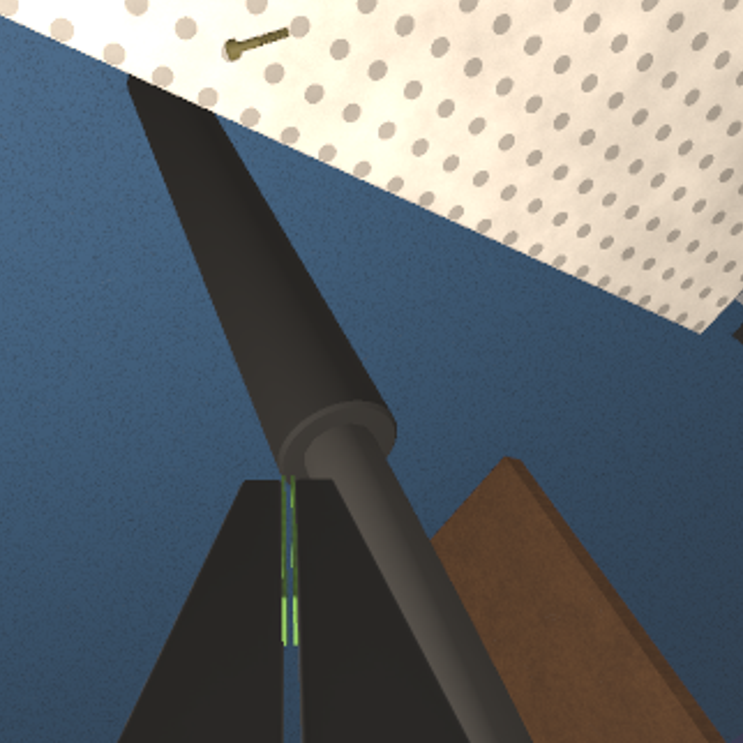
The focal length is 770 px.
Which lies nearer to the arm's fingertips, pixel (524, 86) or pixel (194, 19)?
pixel (194, 19)
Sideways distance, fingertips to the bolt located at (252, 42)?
left: 1.4 centimetres
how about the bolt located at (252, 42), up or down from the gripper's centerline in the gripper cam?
up
